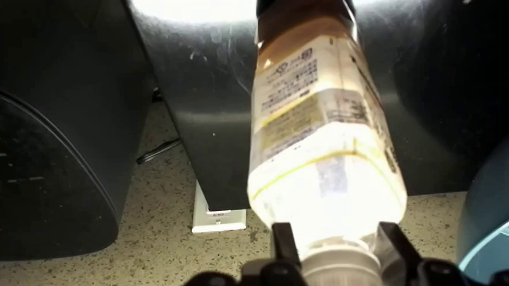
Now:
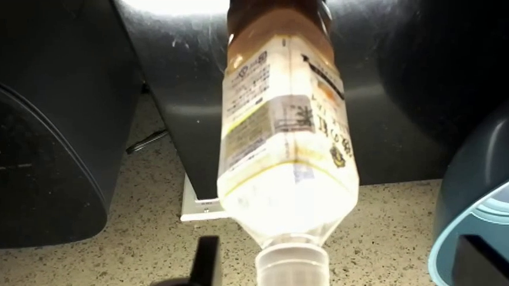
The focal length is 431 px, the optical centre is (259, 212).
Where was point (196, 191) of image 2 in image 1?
[208, 202]
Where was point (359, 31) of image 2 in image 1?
[382, 43]
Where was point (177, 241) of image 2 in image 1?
[188, 254]
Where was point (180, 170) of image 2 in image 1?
[191, 180]
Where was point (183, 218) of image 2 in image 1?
[195, 230]
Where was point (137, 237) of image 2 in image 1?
[148, 249]
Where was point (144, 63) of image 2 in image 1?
[161, 75]
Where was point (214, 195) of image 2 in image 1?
[227, 207]
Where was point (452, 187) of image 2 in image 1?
[479, 201]
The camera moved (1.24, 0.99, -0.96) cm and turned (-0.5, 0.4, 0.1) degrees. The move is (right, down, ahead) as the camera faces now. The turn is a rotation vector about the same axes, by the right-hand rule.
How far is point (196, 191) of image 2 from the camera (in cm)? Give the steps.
Same point in image 1: (208, 202)
Lens distortion: small
Corrected for the turn = (208, 202) rotated by (0.5, -0.4, -0.1) degrees = (205, 198)
Disparity in x = 205 - 196 = 9 px, too small to triangulate
Depth ≈ 47.9 cm
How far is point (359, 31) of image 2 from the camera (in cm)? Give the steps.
Same point in image 1: (382, 43)
Lens distortion: small
Corrected for the turn = (382, 43) rotated by (0.5, -0.4, -0.1) degrees = (379, 39)
Disparity in x = 379 - 359 = 20 px
Pixels from centre = 379 - 259 = 120 px
Depth = (focal length * move right - pixels from centre * move ahead) / disparity = (431 * 1.24 - 120 * (-0.96)) / 20 = (534.44 - (-115.2)) / 20 = 649.64 / 20 = 32.5 cm
